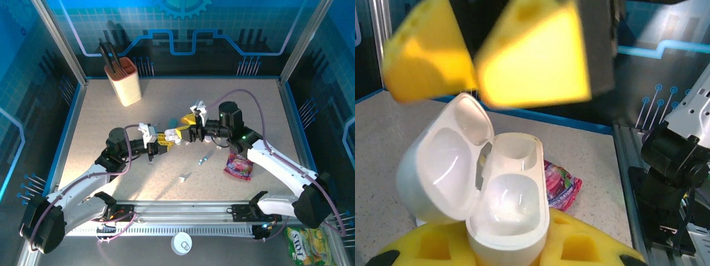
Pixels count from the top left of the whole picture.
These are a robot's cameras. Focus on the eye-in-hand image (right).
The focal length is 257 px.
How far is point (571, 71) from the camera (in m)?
0.08
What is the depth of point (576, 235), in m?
0.07
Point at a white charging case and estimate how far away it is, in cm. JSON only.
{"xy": [508, 198], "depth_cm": 6.9}
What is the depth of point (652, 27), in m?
0.60
